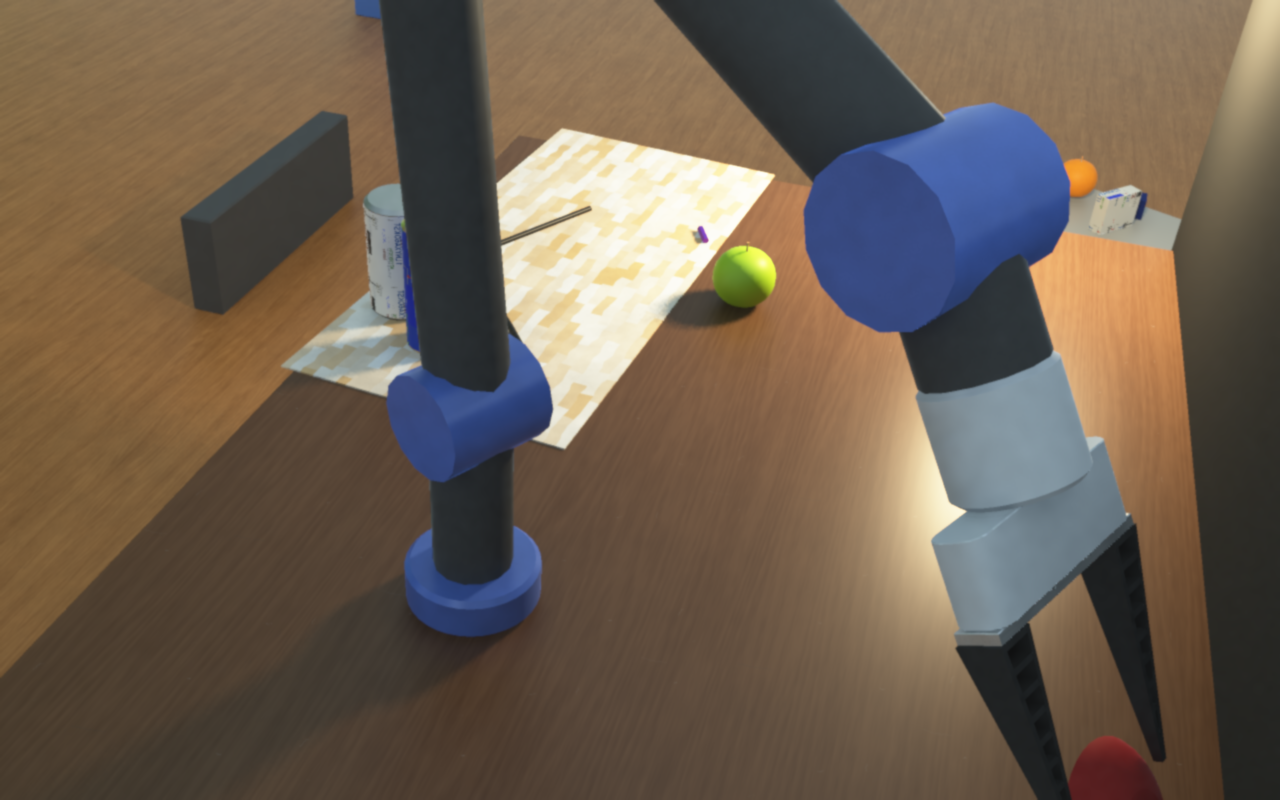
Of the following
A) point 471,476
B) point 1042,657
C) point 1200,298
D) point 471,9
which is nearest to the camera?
point 471,9

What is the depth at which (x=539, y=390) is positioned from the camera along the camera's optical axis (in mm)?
889

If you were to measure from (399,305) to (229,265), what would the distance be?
156.5 centimetres

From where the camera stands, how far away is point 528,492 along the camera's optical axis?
3.612ft

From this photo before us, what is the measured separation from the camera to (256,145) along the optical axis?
343.6 cm

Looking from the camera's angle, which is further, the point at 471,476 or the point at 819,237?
the point at 471,476

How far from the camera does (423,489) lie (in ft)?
3.596

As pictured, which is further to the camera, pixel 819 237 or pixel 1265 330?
pixel 1265 330

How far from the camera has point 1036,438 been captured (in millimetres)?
541

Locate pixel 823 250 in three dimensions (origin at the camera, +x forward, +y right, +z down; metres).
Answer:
(0.556, 0.078, -0.063)

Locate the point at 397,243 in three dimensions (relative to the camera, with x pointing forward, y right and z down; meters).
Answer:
(1.255, -0.232, -0.150)

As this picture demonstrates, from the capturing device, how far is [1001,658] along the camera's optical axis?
1.752 ft

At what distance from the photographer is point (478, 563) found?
0.944 meters

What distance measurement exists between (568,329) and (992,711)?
0.817 m

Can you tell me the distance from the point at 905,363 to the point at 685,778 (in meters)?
0.571

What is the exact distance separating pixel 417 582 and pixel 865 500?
393mm

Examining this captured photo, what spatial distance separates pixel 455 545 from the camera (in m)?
0.935

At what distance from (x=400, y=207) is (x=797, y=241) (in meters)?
0.482

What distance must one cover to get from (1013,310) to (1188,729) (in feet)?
1.732

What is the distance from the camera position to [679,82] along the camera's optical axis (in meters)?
3.974

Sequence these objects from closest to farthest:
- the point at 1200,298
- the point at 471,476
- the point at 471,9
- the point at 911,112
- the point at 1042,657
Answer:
the point at 911,112
the point at 471,9
the point at 471,476
the point at 1042,657
the point at 1200,298

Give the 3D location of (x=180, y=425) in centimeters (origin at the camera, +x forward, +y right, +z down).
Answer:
(242.3, -85.0, 4.7)
